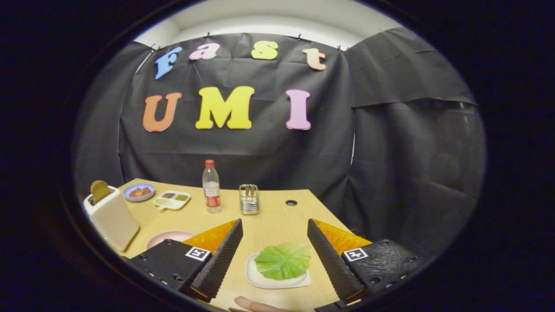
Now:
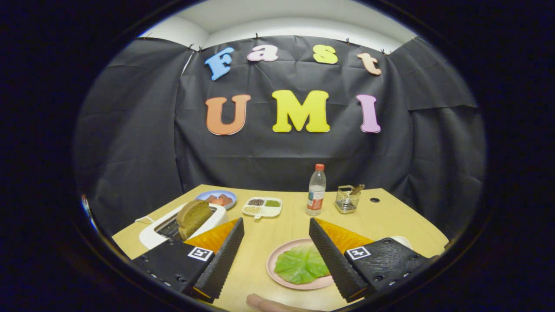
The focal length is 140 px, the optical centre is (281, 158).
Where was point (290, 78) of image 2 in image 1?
[220, 75]
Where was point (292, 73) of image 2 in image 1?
[224, 69]
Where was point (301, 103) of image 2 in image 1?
[224, 99]
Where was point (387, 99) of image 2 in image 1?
[326, 95]
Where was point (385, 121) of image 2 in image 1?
[320, 118]
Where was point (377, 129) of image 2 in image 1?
[306, 126]
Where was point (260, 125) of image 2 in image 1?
[186, 121]
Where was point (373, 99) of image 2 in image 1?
[307, 94]
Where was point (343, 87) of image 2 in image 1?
[274, 82]
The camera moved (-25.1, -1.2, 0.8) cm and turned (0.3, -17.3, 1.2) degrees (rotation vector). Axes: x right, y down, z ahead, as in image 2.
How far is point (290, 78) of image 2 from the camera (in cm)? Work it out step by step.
Same point in image 1: (220, 75)
Lens distortion: too large to triangulate
Depth by eye: about 78.3 cm
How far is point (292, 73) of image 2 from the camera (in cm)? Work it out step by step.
Same point in image 1: (224, 69)
Lens distortion: too large to triangulate
Depth by eye: about 77.6 cm
